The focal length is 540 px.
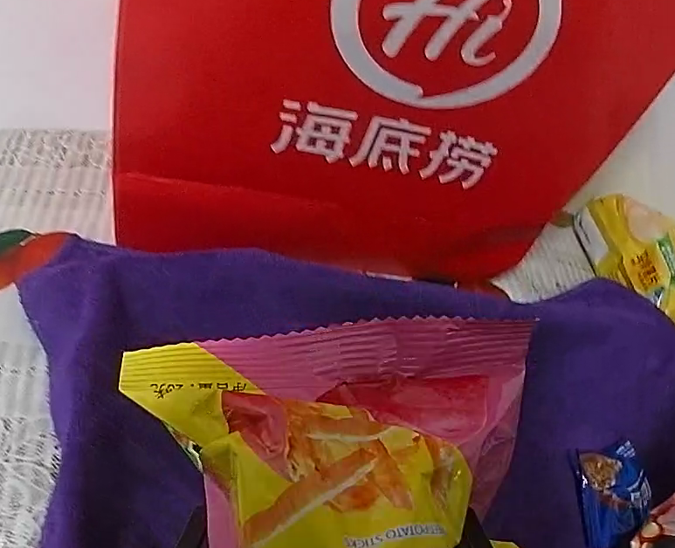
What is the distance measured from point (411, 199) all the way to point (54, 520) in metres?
0.199

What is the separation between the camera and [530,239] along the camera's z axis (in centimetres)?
28.7

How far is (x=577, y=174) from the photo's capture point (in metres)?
0.247

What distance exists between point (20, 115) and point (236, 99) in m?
0.194

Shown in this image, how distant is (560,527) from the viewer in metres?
0.218

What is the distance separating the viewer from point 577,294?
31.4 cm

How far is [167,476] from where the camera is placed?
0.587 ft

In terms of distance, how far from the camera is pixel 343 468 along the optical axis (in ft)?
0.288

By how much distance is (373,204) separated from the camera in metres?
0.249

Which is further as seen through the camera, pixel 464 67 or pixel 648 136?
pixel 648 136

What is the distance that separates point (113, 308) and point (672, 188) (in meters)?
0.461

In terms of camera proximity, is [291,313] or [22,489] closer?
[22,489]

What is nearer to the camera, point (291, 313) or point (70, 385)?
point (70, 385)

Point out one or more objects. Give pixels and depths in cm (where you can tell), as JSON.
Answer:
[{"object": "small blue packet", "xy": [609, 489], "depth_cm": 22.9}, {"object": "purple cloth", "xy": [130, 414]}, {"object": "red paper bag", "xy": [396, 40], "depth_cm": 18.1}]

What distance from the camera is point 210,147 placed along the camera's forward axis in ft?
0.704

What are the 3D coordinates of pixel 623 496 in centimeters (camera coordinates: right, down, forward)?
(14.7, 10.6, 22.8)

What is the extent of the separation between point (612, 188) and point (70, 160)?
40.9 cm

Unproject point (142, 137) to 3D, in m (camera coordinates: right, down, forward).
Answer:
(-0.079, -0.059, 0.207)
